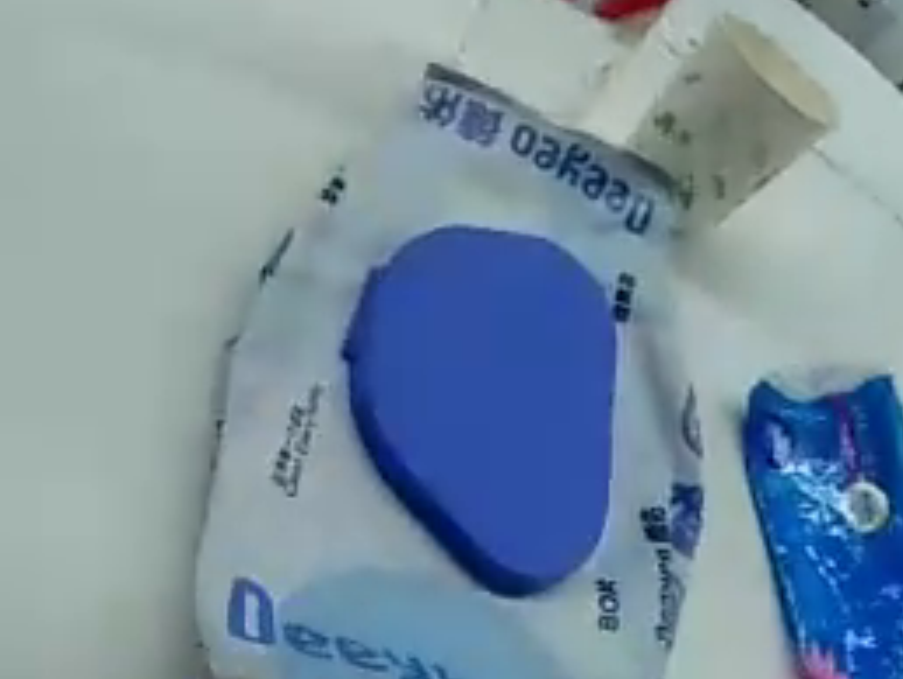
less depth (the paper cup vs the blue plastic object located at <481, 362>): the blue plastic object
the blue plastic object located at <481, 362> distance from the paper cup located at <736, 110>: 144 mm
